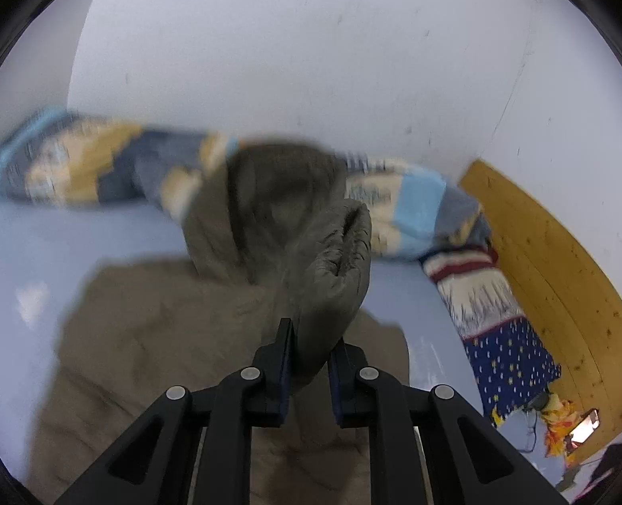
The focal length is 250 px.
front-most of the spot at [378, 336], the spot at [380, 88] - The spot at [378, 336].
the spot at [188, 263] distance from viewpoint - 0.378 m.
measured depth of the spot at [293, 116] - 0.805 m.
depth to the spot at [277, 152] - 0.380 m.
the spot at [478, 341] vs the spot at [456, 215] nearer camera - The spot at [478, 341].
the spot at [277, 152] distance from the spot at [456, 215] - 0.486 m.
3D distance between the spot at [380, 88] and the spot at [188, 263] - 0.879 m.
